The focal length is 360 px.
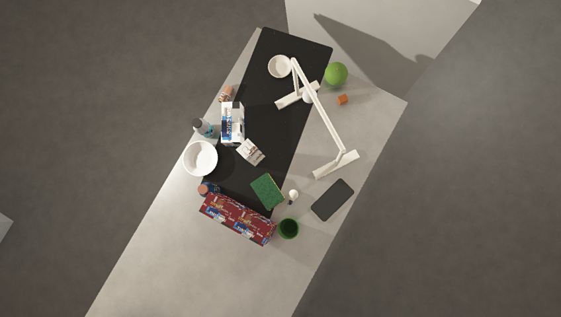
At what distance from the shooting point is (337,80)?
1172 millimetres

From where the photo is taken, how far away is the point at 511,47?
1941 millimetres

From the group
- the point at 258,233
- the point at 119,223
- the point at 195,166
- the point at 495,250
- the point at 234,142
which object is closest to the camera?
the point at 258,233

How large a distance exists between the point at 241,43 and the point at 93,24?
90.9 cm

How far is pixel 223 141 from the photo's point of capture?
1154 mm

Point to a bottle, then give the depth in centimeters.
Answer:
[203,127], 113.9 centimeters

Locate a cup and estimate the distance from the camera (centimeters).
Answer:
(288,228), 117.5 centimeters

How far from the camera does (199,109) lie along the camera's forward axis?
6.710 feet

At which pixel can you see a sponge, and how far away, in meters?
(267,191), 1.160 meters

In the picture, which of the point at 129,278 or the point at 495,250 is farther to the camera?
the point at 495,250

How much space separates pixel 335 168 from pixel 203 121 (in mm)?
446

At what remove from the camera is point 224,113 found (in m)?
1.166

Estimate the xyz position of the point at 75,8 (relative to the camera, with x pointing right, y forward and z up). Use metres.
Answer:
(-1.242, 2.200, 0.906)

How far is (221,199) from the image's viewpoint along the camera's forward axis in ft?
3.422

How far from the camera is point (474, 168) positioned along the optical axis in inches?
73.76

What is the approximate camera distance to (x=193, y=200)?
1219mm

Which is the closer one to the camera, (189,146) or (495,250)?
(189,146)

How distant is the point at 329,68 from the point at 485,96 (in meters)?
1.184

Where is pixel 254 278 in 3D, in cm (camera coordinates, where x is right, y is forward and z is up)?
(-8.4, 116.7, -38.5)

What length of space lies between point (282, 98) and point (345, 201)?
0.403m
